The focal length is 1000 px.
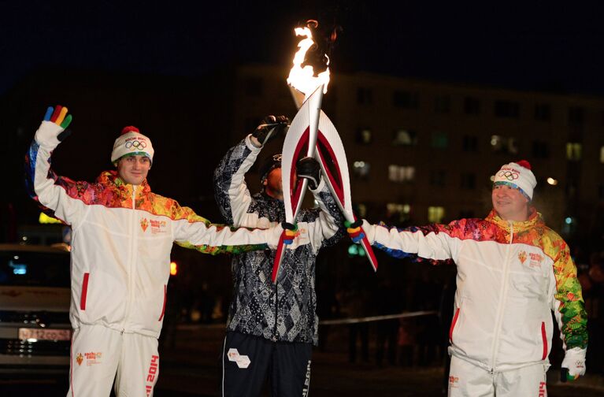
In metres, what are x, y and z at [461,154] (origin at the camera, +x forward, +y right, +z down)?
(56.00, 8.96, -2.45)

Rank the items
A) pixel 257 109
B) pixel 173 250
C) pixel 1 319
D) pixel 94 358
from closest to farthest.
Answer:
pixel 94 358 → pixel 1 319 → pixel 173 250 → pixel 257 109

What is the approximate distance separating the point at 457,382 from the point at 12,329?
212 inches

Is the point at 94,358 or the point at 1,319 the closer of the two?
the point at 94,358

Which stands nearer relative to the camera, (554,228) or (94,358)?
(94,358)

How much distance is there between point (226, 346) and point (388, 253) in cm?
112

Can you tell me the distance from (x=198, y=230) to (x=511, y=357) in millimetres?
1971

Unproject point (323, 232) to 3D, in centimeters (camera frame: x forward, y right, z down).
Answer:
(614, 13, 21)

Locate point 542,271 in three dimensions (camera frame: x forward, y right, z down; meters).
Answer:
(5.88, 1.42, 0.43)

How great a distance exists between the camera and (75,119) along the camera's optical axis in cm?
5362

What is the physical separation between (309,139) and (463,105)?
50.0 meters

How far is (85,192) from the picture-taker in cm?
574

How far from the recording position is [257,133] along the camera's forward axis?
6023mm

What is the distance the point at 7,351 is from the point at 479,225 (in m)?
5.52

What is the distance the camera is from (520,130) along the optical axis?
56625 mm

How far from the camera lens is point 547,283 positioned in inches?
234

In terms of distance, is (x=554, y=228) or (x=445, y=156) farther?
(x=445, y=156)

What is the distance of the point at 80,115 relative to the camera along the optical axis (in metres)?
53.5

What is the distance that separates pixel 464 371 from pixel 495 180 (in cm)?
119

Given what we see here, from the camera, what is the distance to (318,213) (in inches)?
246

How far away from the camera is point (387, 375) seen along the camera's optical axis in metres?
14.0

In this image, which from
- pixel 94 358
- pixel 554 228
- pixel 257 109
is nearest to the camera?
pixel 94 358

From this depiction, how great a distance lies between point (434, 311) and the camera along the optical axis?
15.5 m
